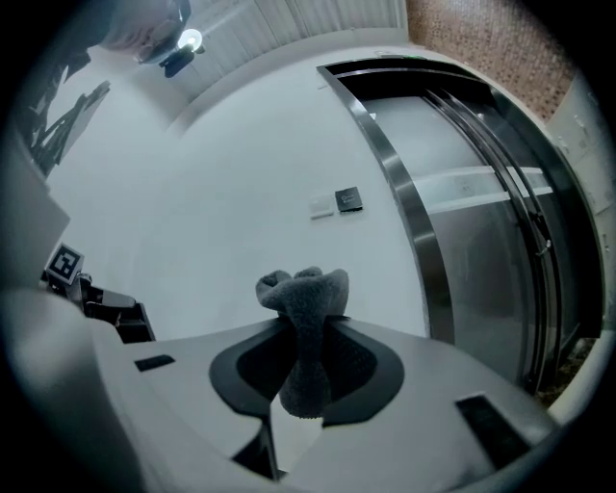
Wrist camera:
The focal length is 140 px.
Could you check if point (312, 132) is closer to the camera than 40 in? Yes
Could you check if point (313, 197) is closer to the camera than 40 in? Yes
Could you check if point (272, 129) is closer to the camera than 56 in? Yes
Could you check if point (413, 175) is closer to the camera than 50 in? Yes
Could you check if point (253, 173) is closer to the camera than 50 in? Yes
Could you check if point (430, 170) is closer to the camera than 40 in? Yes
